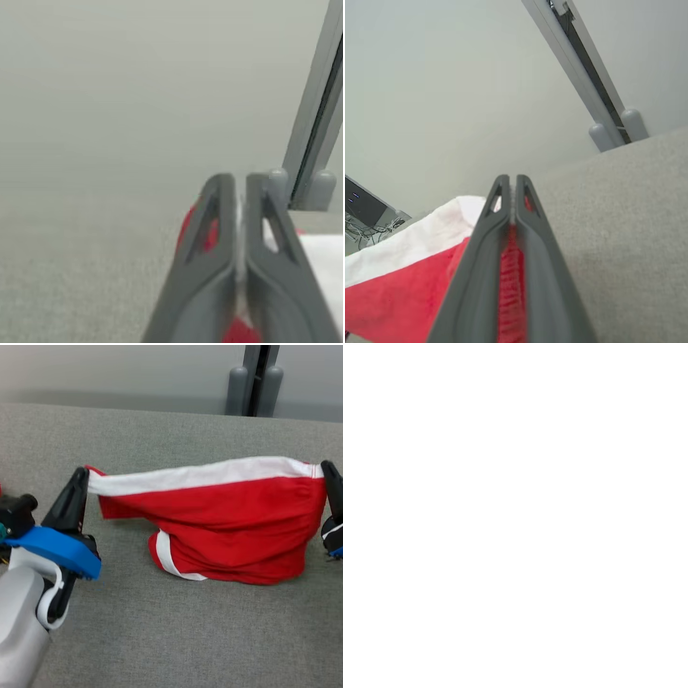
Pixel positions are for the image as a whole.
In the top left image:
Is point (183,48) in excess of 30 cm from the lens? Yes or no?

Yes

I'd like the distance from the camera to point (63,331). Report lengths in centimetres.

26.6 cm

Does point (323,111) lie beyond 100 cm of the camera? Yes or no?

No

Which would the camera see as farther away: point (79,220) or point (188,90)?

Point (188,90)

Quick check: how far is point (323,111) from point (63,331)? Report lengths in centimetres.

49.8 cm

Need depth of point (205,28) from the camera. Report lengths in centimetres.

56.7 cm

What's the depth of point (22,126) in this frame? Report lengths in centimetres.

62.6 cm

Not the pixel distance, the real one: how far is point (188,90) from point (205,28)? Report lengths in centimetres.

8.0 cm

